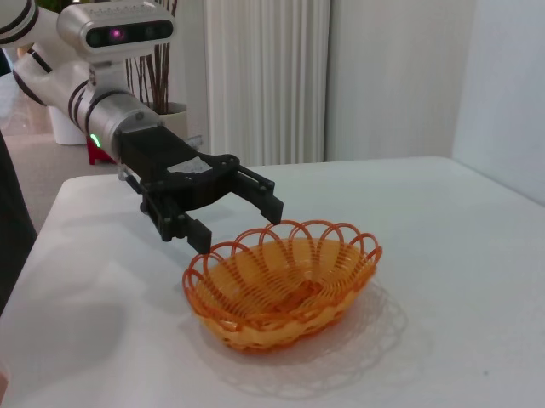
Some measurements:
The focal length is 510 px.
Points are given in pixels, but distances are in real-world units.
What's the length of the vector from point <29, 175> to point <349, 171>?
279.4 centimetres
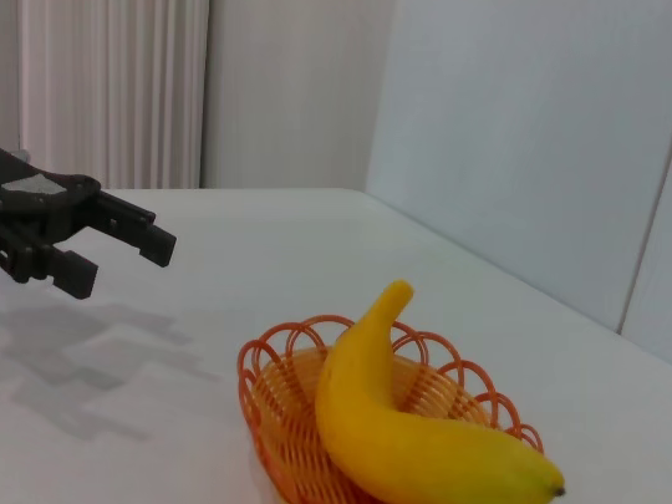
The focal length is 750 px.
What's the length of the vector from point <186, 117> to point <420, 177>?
121.0 centimetres
